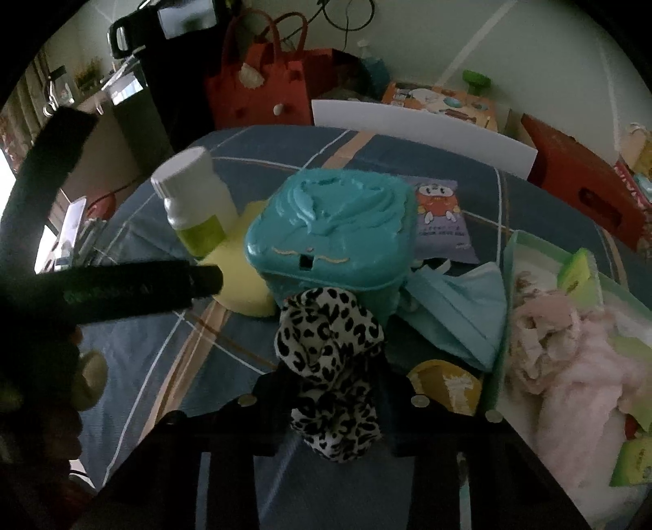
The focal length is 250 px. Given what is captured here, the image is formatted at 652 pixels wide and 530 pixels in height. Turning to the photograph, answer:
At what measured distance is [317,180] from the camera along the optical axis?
128 millimetres

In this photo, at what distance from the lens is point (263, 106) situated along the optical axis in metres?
0.42

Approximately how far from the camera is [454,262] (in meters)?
0.18

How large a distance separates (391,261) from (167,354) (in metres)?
0.19

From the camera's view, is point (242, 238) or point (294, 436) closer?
point (294, 436)

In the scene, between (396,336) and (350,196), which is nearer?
(350,196)

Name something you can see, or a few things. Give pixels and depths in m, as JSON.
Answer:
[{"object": "black-and-white leopard-print fabric scrunchie", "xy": [330, 363], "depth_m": 0.099}]

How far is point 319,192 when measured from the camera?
0.12 m

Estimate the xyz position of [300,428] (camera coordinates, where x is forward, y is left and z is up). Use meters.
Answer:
(0.104, 0.014, -0.066)

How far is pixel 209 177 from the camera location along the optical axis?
0.16m

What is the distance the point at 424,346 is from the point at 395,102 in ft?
1.50

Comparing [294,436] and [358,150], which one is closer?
[294,436]

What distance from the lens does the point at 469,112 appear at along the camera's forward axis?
0.33 meters

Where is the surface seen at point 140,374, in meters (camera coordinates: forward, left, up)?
(0.161, 0.162, -0.074)

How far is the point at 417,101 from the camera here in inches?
14.43

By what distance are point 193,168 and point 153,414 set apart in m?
0.19

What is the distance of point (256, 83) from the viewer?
37.2 cm

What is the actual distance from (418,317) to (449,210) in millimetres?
106
